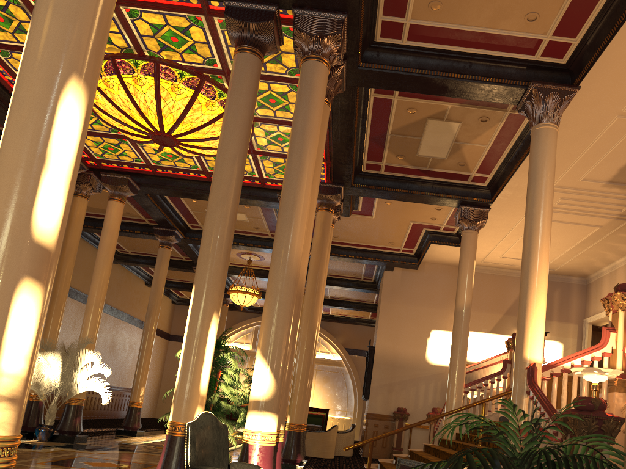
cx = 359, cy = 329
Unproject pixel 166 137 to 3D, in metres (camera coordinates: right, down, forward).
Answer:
(-3.31, -3.32, 9.21)

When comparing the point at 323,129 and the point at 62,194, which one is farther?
the point at 323,129

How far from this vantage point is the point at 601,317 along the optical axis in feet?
51.2

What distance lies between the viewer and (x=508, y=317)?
16.7 metres

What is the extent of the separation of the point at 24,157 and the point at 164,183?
1062 cm

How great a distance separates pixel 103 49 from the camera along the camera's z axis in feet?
9.27

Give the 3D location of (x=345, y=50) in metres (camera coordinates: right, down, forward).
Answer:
(-0.18, -3.62, 6.91)

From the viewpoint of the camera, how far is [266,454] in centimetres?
567

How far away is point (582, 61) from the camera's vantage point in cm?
697

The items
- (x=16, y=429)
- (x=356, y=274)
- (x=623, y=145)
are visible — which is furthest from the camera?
(x=356, y=274)

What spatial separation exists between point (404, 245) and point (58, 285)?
888cm

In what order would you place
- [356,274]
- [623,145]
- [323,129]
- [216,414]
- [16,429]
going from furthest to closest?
[356,274] > [623,145] > [323,129] > [216,414] > [16,429]

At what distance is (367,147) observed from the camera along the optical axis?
1003 cm

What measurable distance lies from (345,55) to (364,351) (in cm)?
2140

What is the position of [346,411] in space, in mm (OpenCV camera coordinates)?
(-348, 4261, 27324)

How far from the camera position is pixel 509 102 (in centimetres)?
771

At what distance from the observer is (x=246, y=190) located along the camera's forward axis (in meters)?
12.4

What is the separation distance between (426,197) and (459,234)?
2.89 metres

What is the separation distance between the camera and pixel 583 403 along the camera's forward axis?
493cm

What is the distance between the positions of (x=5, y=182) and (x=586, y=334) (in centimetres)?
1655

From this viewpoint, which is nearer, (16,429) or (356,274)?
(16,429)

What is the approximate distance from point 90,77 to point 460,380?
30.4 ft
